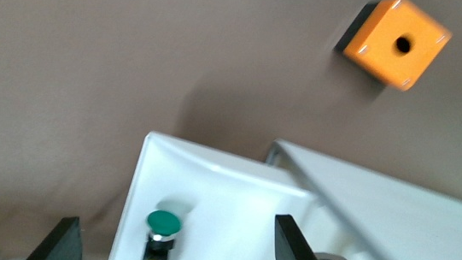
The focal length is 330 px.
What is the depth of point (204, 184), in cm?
34.8
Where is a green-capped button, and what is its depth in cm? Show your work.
Location: (164, 223)
Opposite edges: (147, 218), (181, 228)
Apparent size = √((181 − 147)² + (228 − 218)²) = 35 px
Physical size ≈ 3.6 cm
Distance = focal length × physical size / apparent size = 330 × 3.6 / 35 = 33.9 cm
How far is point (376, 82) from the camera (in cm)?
43.1
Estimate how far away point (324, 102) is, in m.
0.435
